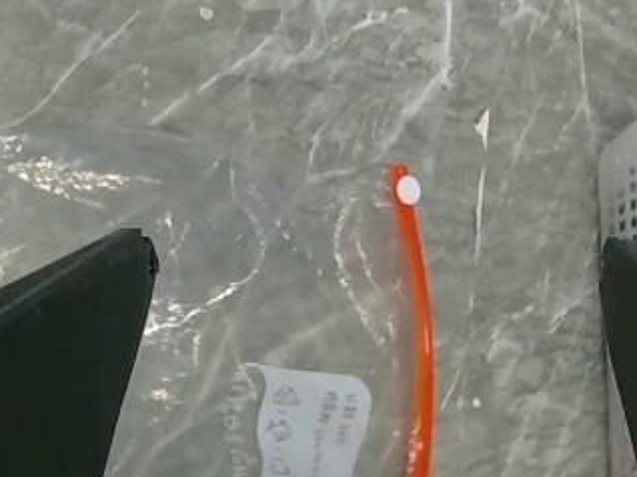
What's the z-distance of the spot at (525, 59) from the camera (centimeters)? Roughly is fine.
49 cm
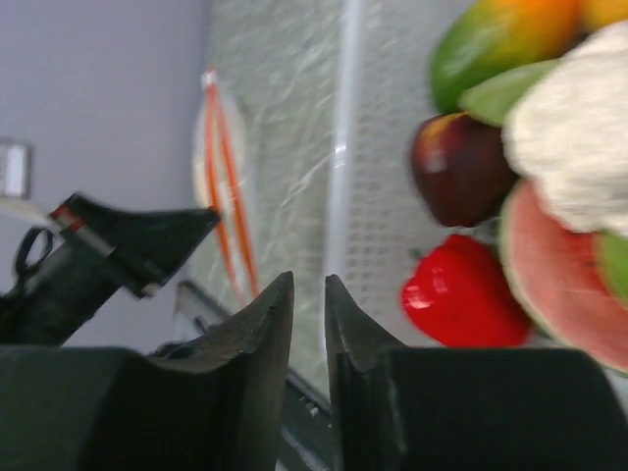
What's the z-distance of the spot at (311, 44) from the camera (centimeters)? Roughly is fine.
50 cm
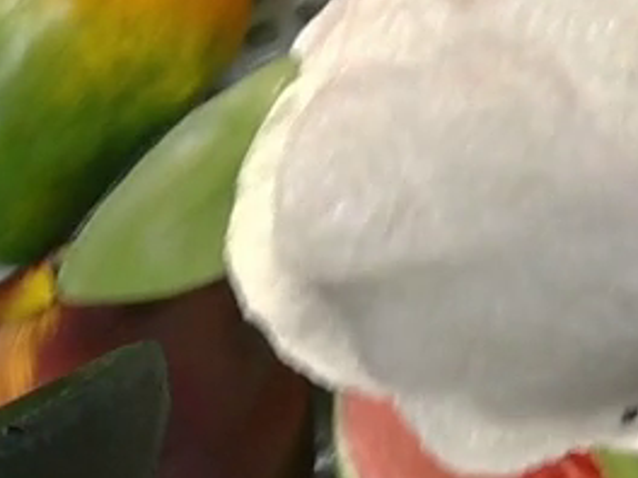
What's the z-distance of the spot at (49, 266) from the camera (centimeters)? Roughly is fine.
22 cm
